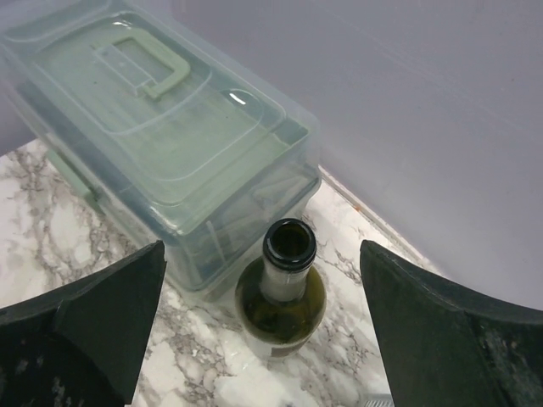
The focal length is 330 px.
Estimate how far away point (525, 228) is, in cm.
33.4
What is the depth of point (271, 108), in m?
0.328
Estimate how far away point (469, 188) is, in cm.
35.9
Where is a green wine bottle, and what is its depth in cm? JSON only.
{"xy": [280, 290], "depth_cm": 20.4}
